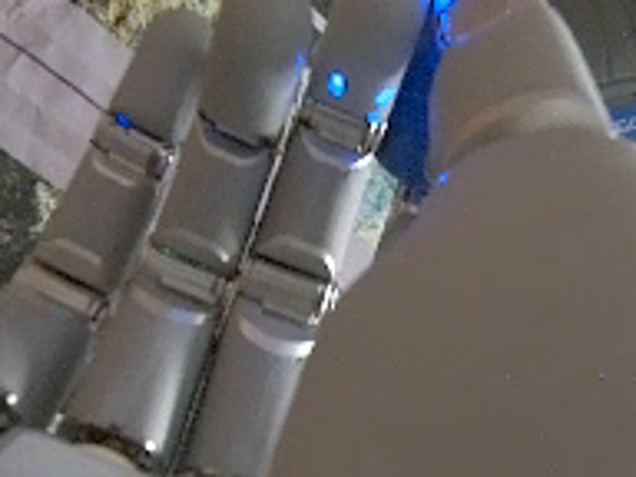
Input: Between the point at (x=28, y=124) and the point at (x=362, y=134), which is at greater depth?
Output: The point at (x=28, y=124).
Input: What's the camera's distance to the point at (x=180, y=250) (metres)? No need to be exact.
Output: 0.11 m.
Input: Roughly how far is the point at (x=180, y=250) from the point at (x=362, y=134) in the actual scene (metres)? No need to be exact.
Output: 0.03 m.
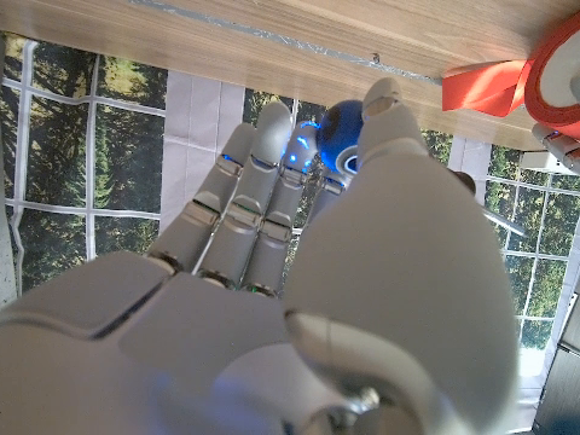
Input: Between the point at (x=574, y=39) and the point at (x=23, y=174), which is at greater depth?
Output: The point at (x=23, y=174).
Input: What's the camera's distance to the point at (x=10, y=70) (metres)? No need to be exact.
Output: 0.50 m.
Input: Roughly how far is the point at (x=574, y=39) from the point at (x=543, y=355) in the actual scene (metres)? No need to be exact.
Output: 1.12 m.
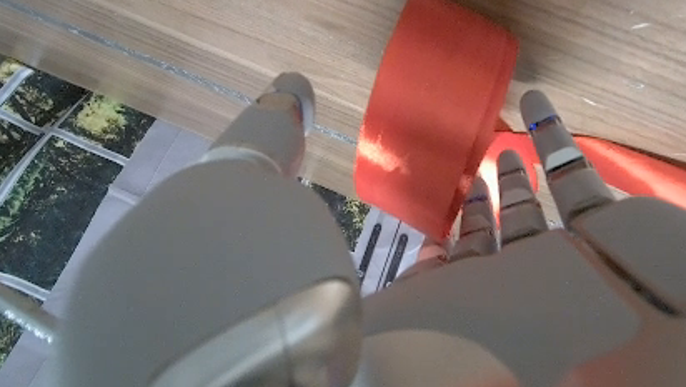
Input: Between the ribbon at (x=438, y=104) and the point at (x=348, y=119), which is at greater depth?
Output: The point at (x=348, y=119).
Input: What's the camera's distance to the point at (x=187, y=149) (metres)? No need to be exact.
Output: 0.66 m.
Input: Roughly how far is the ribbon at (x=438, y=104) from the point at (x=49, y=252) in the actual scene (metres)? No need to be exact.
Output: 0.69 m.
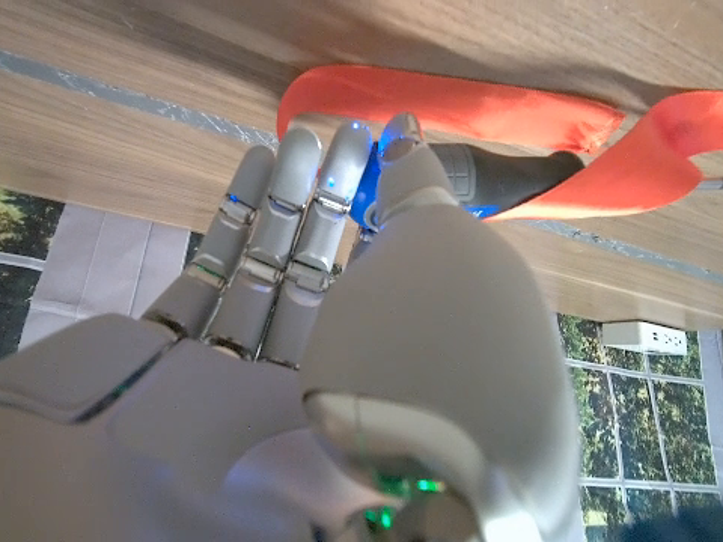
Input: Between the screwdriver at (x=521, y=178) and the point at (x=658, y=318), which is at greater depth?
Output: The point at (x=658, y=318).
Input: What's the camera's distance to the ribbon at (x=475, y=112) (metres)? No need to be exact.
Output: 0.20 m.
Input: Roughly how far is the ribbon at (x=475, y=112) from the screwdriver at (x=521, y=178) in the actual scene (metres)? No need to be exact.
Output: 0.07 m.
